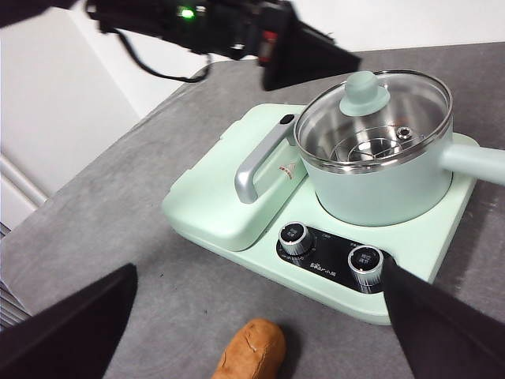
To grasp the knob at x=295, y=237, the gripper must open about 32 millimetres.
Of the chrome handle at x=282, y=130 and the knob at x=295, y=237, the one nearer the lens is the knob.
